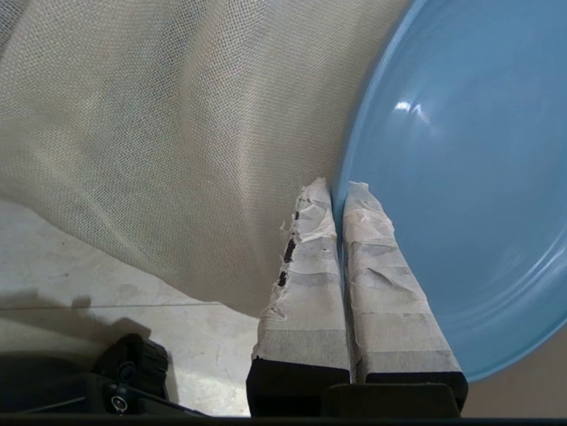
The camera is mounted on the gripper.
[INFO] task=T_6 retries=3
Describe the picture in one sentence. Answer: Two tape-wrapped gripper fingers are at the rim of a round blue dish, with a beige woven cloth beside it and pale floor below.
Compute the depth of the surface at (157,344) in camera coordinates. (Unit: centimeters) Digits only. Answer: 64.8
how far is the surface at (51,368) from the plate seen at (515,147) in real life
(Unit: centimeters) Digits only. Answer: 64.5
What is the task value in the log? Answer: It is T_6
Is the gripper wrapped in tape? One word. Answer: Yes
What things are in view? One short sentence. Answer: A blue plate, a beige cloth, a pale tiled floor and a taped gripper are in view.
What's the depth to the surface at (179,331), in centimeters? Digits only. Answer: 70.9
